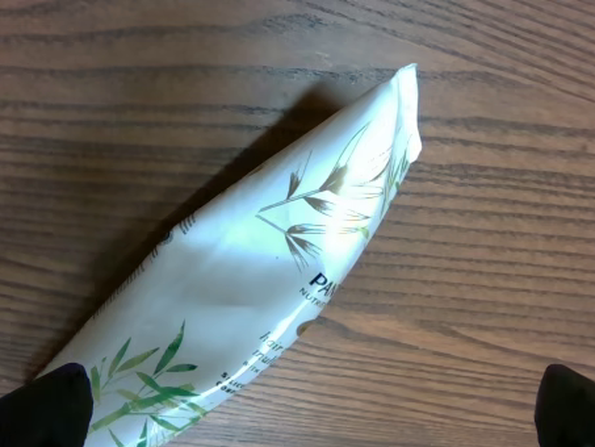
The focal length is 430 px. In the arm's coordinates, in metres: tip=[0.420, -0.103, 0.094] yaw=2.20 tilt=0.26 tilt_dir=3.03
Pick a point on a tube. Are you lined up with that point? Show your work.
Tube: at (230, 288)
Going straight down, the gripper lands at: (277, 299)
Gap right in the image ~ -0.015 m
Gap up in the image ~ 0.003 m
Image right, in the arm's axes = (cos(yaw), sin(yaw)) = (cos(2.20), sin(2.20)) = (-0.589, 0.808)
Image up, in the arm's axes = (-sin(yaw), cos(yaw)) = (-0.808, -0.589)
Move = gap right * image right + gap up * image up = -0.015 * (-0.589, 0.808) + 0.003 * (-0.808, -0.589) = (0.006, -0.014) m
Target = tip + move = (0.420, -0.103) + (0.006, -0.014) = (0.426, -0.117) m
Distance to move = sqrt(0.006**2 + (-0.014)**2) = 0.015 m
Lined up (within 0.02 m)? 0.015 < 0.02, so yes
